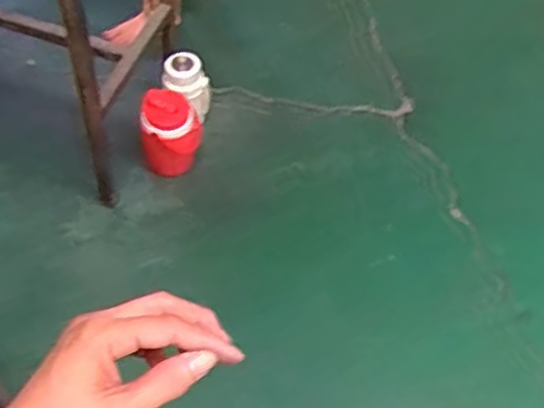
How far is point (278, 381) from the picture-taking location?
1.411 meters

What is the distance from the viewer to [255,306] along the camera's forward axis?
58.65 inches

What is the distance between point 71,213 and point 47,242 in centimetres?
10.2

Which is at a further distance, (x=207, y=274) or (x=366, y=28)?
(x=366, y=28)

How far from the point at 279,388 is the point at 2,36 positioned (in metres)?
0.990

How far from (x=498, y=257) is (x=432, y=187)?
23.2 centimetres

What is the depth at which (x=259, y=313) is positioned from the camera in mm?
1487

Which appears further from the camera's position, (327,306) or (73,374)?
(327,306)

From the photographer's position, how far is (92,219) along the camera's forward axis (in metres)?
1.547

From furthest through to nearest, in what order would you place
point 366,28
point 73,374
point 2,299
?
point 366,28, point 2,299, point 73,374

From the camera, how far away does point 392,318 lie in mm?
1529

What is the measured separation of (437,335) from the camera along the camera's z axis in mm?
1517

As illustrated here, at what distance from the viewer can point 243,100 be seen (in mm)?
1786

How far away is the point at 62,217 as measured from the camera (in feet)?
5.129

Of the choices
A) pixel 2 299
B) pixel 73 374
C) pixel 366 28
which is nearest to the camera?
pixel 73 374

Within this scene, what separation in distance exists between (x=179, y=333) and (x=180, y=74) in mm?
1293

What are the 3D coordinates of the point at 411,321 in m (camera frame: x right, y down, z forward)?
(0.309, 0.261, 1.530)

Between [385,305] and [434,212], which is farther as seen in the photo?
[434,212]

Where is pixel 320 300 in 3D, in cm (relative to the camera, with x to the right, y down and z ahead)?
(10.8, 21.5, 152.4)

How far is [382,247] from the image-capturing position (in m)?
1.625

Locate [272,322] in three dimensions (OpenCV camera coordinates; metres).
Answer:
(0.000, 0.260, 1.488)

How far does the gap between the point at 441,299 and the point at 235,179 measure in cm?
56.2

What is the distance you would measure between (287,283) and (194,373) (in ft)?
3.829
